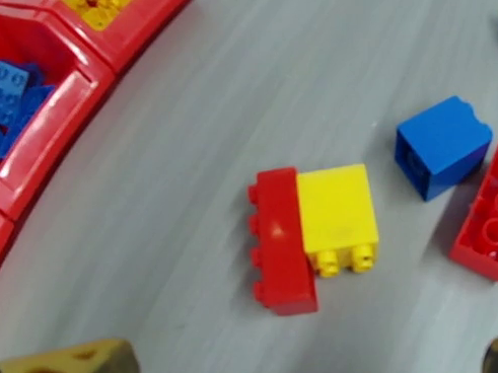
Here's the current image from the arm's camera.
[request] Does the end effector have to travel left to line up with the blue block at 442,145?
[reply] No.
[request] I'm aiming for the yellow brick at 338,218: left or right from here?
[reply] right
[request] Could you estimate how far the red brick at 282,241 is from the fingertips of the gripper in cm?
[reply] 9.4
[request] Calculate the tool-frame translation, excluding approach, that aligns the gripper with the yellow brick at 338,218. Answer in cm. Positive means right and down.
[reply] 1.4, 2.2
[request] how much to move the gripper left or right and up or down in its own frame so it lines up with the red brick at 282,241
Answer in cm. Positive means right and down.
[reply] -1.0, 3.0
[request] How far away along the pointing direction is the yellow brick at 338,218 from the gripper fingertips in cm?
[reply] 9.4
